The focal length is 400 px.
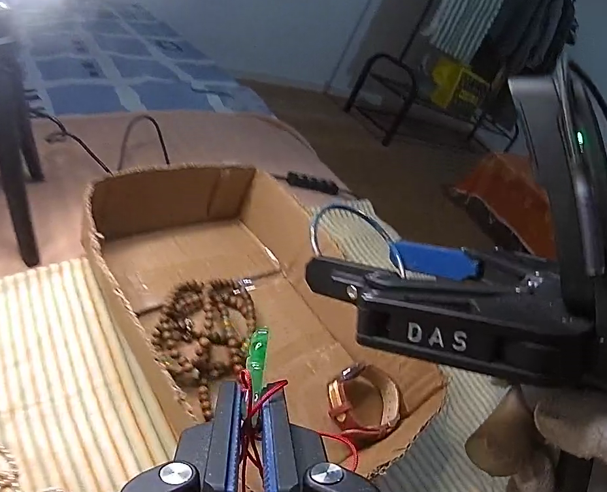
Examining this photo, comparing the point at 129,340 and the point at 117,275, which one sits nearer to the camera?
the point at 129,340

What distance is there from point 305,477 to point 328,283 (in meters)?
0.118

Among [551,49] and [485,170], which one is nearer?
[485,170]

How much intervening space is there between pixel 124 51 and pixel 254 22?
107.8 centimetres

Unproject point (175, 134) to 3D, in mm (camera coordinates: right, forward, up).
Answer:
(-160, 487, 147)

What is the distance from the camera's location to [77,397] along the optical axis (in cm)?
20.3

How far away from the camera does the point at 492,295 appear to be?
126mm

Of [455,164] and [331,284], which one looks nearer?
[331,284]

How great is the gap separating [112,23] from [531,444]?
119.2 cm

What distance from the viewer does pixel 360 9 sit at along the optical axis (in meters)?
1.828

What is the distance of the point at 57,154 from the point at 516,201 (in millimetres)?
1582

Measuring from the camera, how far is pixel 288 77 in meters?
1.945

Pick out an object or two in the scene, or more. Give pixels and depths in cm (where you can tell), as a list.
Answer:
- cream knitted glove [600, 436]
- open brown cardboard box [142, 330]
- small green jade-like pendant [258, 353]: 12.6 cm
- tan leather-strap watch [368, 402]: 28.6 cm

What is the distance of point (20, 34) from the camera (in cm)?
65.3

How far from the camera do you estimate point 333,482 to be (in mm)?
72

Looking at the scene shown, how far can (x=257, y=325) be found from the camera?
301mm

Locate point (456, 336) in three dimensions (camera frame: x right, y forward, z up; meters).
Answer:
(0.048, 0.117, -0.027)

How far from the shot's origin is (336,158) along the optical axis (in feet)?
4.952
